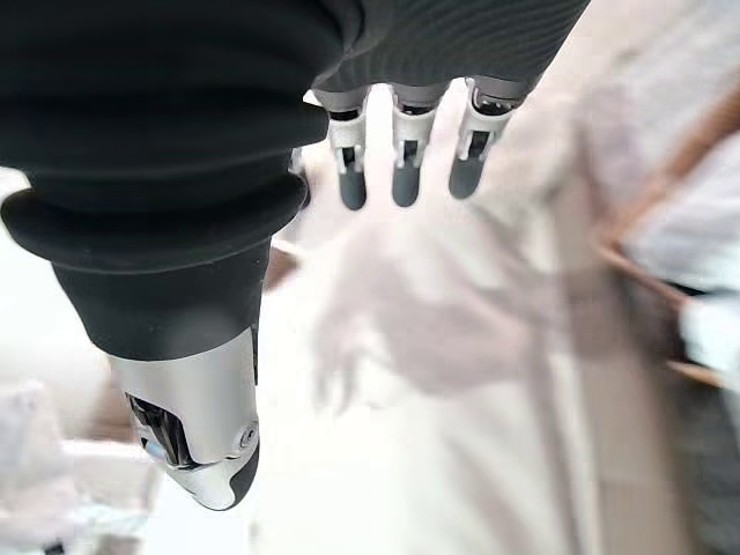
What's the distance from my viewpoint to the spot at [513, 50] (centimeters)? That's 9.4 cm.
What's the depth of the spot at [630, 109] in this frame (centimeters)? I'd estimate 79.4 cm.
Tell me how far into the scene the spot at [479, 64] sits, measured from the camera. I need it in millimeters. Somewhere near 100 mm.
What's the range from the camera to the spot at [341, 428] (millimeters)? Depth: 497 mm.
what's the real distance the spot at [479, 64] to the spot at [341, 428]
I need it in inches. Around 18.5 in, point to point.
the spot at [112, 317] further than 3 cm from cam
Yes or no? Yes.
